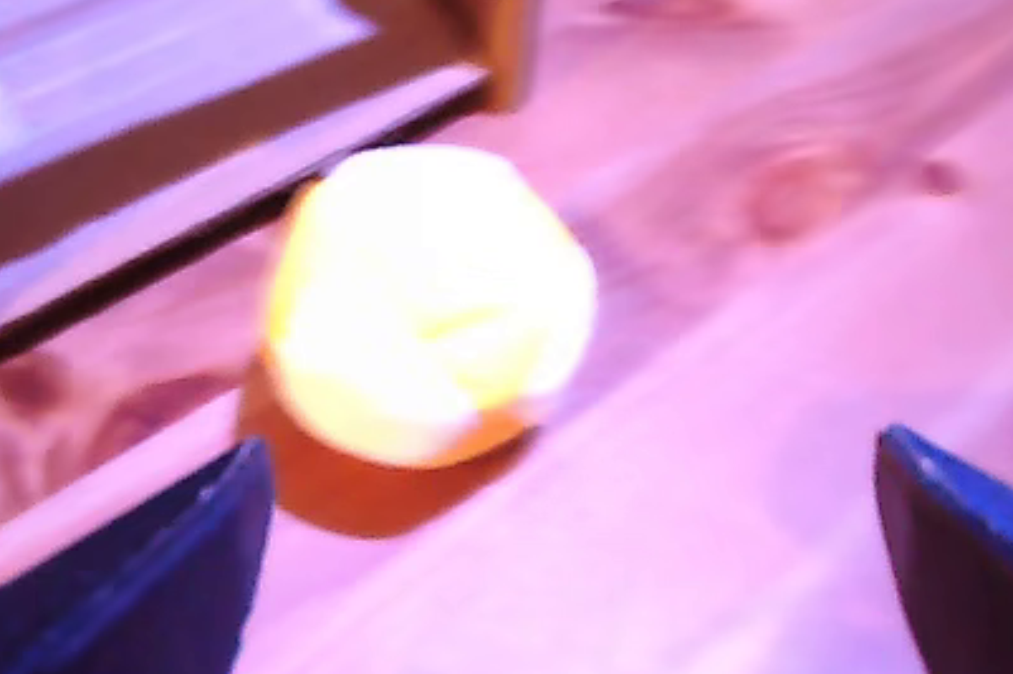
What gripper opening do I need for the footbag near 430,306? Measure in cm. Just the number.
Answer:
5.5
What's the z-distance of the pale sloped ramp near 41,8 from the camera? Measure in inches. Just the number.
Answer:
10.4
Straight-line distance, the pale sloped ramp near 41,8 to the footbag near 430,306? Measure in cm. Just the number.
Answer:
13.7
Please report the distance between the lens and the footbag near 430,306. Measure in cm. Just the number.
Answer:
18.9
